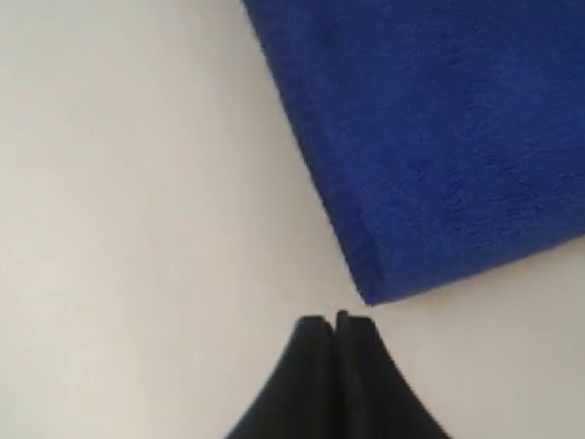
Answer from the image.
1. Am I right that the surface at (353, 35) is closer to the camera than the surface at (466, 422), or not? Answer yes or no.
yes
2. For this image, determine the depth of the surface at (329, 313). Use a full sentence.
The estimated depth of the surface at (329, 313) from the camera is 0.221 m.
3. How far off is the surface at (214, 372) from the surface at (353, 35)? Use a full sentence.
The distance from the surface at (353, 35) to the surface at (214, 372) is 0.113 m.
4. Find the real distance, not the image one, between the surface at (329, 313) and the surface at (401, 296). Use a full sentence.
The segment joining the surface at (329, 313) and the surface at (401, 296) has a length of 0.030 m.
